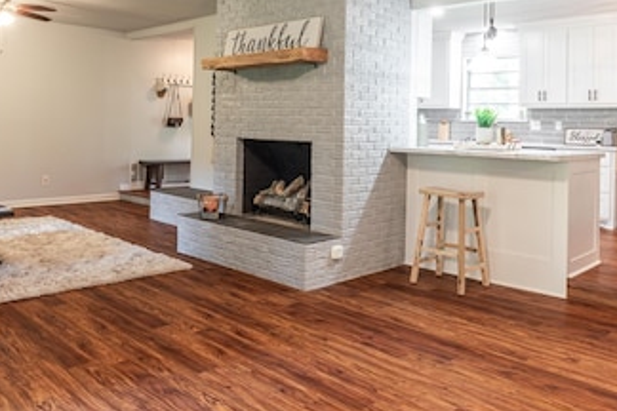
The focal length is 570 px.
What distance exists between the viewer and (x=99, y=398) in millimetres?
2691

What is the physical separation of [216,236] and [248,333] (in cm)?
167

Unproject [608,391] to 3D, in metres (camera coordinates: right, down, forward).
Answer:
(1.41, 0.85, 2.90)

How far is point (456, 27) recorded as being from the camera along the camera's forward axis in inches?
307

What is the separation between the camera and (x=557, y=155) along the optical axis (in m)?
4.31

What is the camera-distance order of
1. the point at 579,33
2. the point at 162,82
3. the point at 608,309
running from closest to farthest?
1. the point at 608,309
2. the point at 579,33
3. the point at 162,82

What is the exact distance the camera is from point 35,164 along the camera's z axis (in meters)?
7.64

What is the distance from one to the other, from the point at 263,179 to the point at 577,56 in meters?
4.24

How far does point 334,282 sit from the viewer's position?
458 cm

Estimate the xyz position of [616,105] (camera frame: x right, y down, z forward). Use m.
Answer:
(3.59, -1.20, 6.74)

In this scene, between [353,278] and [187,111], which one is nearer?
[353,278]

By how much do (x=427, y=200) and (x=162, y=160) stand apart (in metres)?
5.36

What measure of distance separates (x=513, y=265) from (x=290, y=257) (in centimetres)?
174

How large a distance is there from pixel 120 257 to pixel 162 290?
3.20 feet

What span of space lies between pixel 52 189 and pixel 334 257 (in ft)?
16.7

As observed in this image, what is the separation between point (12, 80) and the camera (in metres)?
7.25

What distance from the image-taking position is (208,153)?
700 centimetres

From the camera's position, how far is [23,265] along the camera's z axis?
4.73m

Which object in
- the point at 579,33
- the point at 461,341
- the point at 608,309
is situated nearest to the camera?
the point at 461,341

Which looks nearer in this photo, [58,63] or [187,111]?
[58,63]

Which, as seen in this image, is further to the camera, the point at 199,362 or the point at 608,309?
the point at 608,309

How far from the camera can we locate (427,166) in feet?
16.4

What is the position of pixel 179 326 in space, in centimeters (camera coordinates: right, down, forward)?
(-80, 72, 359)
